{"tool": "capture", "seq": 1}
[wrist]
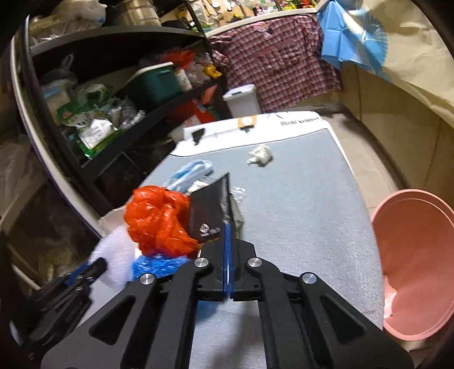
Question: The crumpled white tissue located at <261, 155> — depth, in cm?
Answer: 31.5 centimeters

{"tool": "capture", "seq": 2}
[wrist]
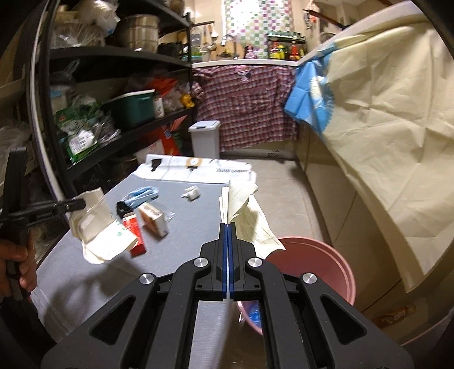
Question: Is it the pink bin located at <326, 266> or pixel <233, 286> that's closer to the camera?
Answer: pixel <233, 286>

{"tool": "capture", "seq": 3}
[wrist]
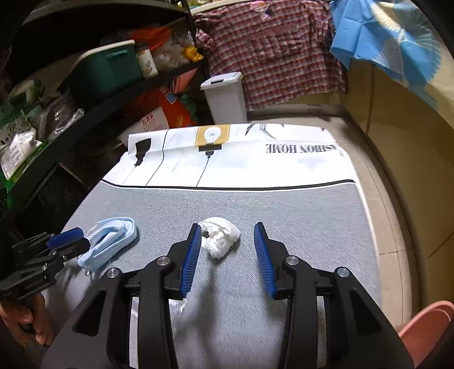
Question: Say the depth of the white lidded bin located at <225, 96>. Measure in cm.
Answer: 79.0 centimeters

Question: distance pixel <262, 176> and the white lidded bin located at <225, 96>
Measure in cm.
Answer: 72.2 centimeters

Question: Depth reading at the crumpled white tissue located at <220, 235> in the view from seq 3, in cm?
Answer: 14.7 centimeters

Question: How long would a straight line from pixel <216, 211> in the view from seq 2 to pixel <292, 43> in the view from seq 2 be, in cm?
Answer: 180.1 centimeters

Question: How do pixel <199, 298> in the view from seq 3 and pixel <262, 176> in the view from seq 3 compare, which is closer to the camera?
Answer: pixel <199, 298> in the view from seq 3

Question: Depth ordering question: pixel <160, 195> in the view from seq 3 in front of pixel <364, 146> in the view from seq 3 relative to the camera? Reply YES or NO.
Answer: YES

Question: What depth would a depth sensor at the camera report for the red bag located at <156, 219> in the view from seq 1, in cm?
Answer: 17.6 centimeters

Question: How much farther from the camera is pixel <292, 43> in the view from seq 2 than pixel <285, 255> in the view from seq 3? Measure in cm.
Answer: 112.2 centimeters

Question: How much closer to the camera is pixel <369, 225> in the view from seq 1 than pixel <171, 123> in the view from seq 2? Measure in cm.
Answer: 89.7 centimeters

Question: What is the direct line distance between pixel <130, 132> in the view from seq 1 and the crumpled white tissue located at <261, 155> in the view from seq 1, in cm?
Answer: 36.1 centimeters

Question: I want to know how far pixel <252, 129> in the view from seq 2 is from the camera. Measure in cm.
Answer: 131.2 centimeters

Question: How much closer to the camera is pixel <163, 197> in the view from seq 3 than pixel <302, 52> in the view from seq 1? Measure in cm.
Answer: 57.3 centimeters

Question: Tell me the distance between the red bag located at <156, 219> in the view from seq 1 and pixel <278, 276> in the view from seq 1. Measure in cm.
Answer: 14.7 centimeters

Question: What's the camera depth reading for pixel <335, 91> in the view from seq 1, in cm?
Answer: 89.9 centimeters

